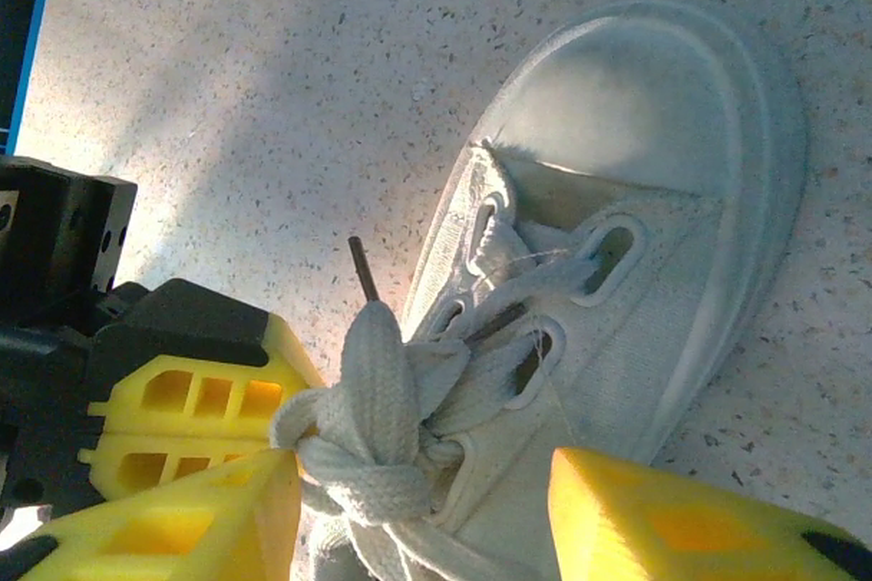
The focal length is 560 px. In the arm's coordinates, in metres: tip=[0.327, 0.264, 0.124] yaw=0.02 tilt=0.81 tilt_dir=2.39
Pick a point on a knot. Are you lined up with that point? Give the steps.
Knot: at (372, 413)
Going straight down, the gripper lands at: (549, 424)
Offset right in the picture ≈ -0.026 m
Offset up in the picture ≈ 0.005 m
Picture right, in the arm's axes = (cos(yaw), sin(yaw)) = (cos(0.02), sin(0.02)) = (1.000, 0.020)
Picture up, in the arm's axes = (-sin(yaw), cos(yaw)) = (-0.020, 1.000)
Move = offset right · picture right + offset up · picture up = -0.026 · (1.000, 0.020) + 0.005 · (-0.020, 1.000) = (-0.026, 0.004) m
Goal = tip + move = (0.327, 0.264) + (-0.026, 0.004) = (0.301, 0.268) m
Length of the move = √((-0.026)² + 0.004²) = 0.026 m
Lined up (within 0.02 m)? 0.026 ≥ 0.02, so no
